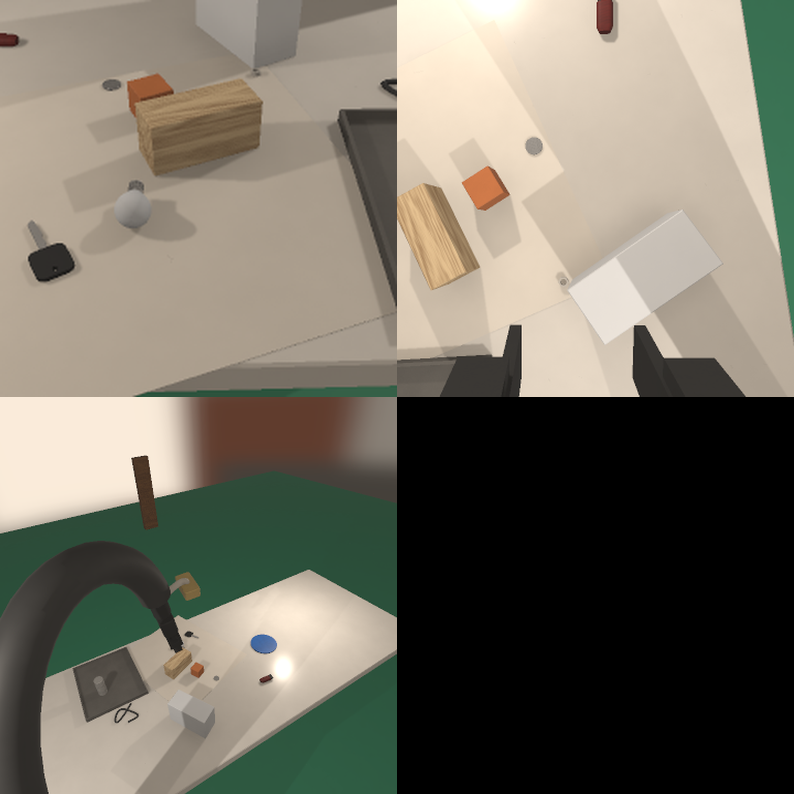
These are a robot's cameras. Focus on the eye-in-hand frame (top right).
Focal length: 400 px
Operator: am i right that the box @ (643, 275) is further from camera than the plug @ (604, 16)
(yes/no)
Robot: no
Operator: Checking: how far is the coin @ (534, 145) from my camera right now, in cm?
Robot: 43.0 centimeters
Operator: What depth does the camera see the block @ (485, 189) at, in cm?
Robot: 39.7 centimeters
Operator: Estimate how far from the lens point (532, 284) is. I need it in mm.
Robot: 421 millimeters
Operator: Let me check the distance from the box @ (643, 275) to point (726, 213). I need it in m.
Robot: 0.132 meters
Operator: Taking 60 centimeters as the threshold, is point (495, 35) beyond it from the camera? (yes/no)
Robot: no
